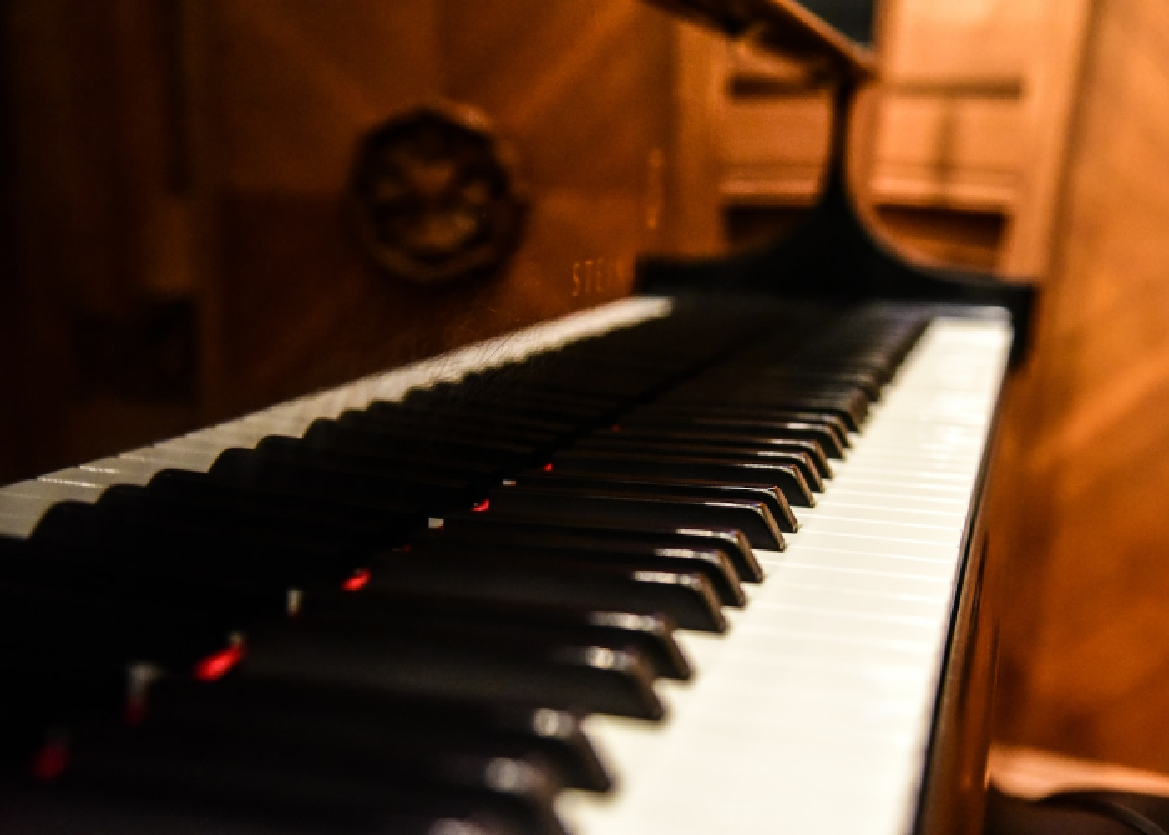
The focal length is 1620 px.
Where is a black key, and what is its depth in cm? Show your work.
Pixel: (383, 720)
Opposite edges: (149, 693), (593, 750)
Size in the image = sqrt((593 - 149)^2 + (750 - 693)^2) = 448 px
Real size: about 9.0 cm
Depth = focal length * real size / size in the image = 1620 * 9.0 / 448 = 32.5 cm
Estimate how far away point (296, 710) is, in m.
0.329
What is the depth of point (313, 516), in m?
0.407
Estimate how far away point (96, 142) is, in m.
0.343
